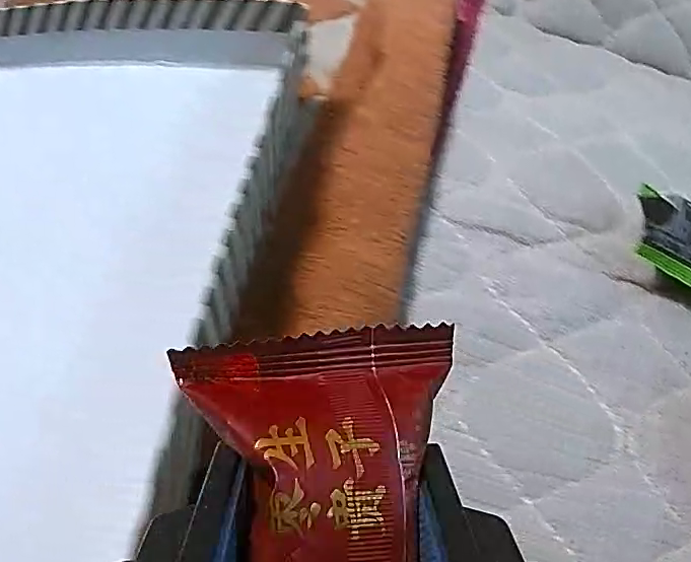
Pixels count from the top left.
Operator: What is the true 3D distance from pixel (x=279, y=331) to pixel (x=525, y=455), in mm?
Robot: That's roughly 104mm.
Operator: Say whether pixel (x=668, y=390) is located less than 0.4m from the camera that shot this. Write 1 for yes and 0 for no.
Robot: 1
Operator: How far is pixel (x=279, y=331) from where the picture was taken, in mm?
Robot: Its depth is about 222mm.
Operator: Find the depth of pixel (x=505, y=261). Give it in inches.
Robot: About 11.3in from the camera.
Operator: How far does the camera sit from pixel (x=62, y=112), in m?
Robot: Around 0.288m.
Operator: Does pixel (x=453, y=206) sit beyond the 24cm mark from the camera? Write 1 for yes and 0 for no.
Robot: 1
